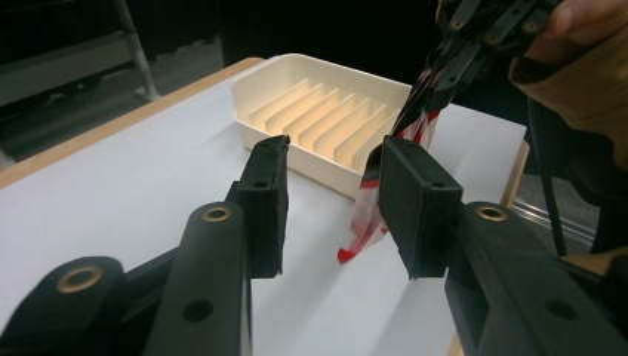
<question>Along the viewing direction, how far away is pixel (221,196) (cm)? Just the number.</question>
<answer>38</answer>
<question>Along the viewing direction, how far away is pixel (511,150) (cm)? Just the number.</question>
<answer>46</answer>
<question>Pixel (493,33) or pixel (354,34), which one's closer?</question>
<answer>pixel (493,33)</answer>
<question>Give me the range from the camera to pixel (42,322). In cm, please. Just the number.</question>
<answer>5</answer>
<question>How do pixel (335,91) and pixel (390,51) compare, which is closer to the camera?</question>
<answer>pixel (335,91)</answer>
